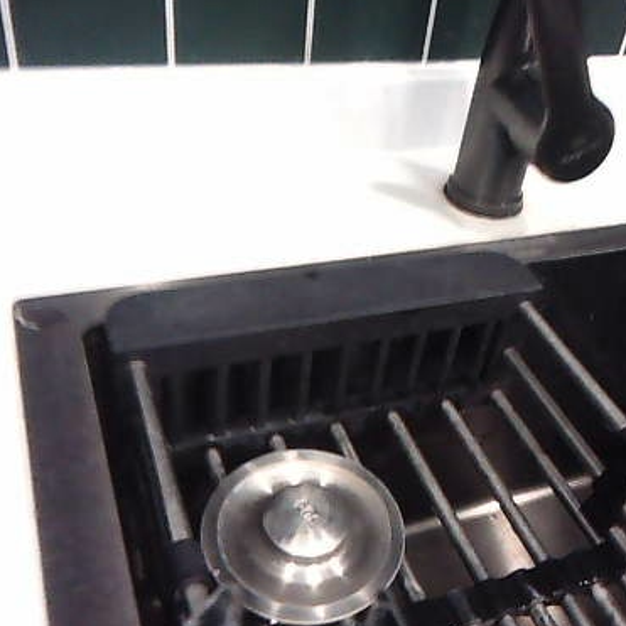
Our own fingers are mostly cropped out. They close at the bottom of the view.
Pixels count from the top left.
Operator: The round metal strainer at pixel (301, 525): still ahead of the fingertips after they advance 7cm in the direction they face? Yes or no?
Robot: yes
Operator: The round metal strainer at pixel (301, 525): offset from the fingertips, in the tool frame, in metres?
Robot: The fingertips will meet the round metal strainer at pixel (301, 525) after a gripper-frame move of 0.025m left, 0.153m down and 0.171m forward.
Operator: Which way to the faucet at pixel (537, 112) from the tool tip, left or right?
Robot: To grasp the faucet at pixel (537, 112), the jaws have to slide right.
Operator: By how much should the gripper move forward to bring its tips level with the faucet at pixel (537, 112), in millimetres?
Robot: The remaining forward travel before the fingers are even with the faucet at pixel (537, 112) is 306mm.
